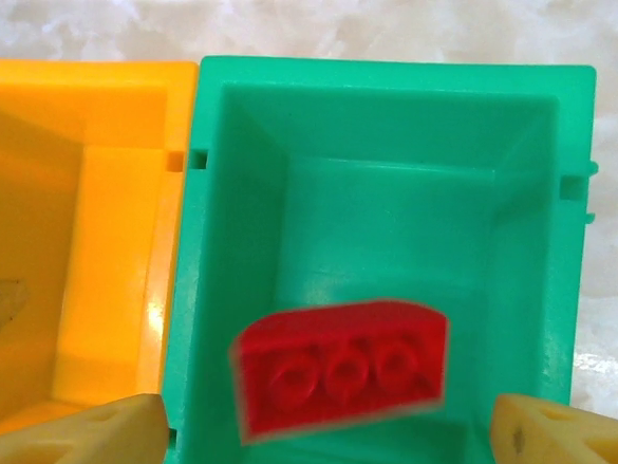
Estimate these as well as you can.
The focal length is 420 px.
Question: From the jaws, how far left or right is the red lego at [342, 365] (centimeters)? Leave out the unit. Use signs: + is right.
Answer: 0.4

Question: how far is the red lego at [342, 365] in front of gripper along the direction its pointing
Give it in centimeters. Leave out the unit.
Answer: 3.2

